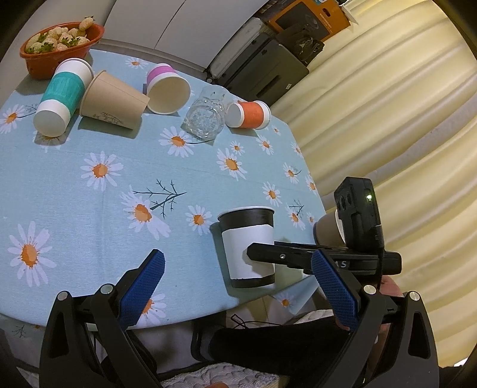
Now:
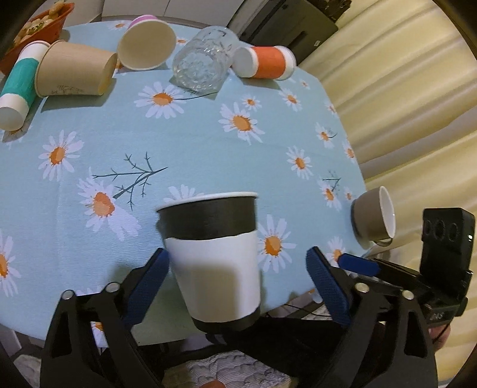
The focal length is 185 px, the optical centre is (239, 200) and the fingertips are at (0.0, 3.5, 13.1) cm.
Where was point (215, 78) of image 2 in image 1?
[215, 129]
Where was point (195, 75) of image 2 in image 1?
[200, 126]
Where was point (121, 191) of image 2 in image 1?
[155, 205]
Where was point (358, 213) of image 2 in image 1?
[319, 231]
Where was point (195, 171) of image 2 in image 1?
[204, 196]
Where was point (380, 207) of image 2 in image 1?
[336, 225]
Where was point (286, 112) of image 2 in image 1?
[261, 156]
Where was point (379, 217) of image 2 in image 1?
[336, 232]
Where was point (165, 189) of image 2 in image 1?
[186, 207]
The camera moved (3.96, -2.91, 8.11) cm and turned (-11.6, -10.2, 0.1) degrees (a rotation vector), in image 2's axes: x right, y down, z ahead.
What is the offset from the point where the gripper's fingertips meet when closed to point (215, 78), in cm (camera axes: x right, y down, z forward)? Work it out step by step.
Same point in image 1: (215, 129)
Lens distortion: too large to triangulate
Estimated depth ≈ 19.2 cm
Right of the camera ≈ -3.0 cm
Down from the camera ≈ -15.1 cm
From the fingertips = (right, down, depth) - fingertips = (-3.0, -15.1, 19.2) - (0.0, 3.5, 13.1) = (-3.0, -18.6, 6.1) cm
Would closing now pinch that exact spot? no
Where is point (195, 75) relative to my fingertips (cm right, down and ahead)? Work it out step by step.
Same point in image 1: (200, 126)
Lens distortion: too large to triangulate
Estimated depth ≈ 18.5 cm
Right of the camera ≈ -5.4 cm
Down from the camera ≈ -15.2 cm
From the fingertips = (right, down, depth) - fingertips = (-5.4, -15.2, 18.5) - (0.0, 3.5, 13.1) = (-5.4, -18.7, 5.4) cm
Would closing now pinch that exact spot? no
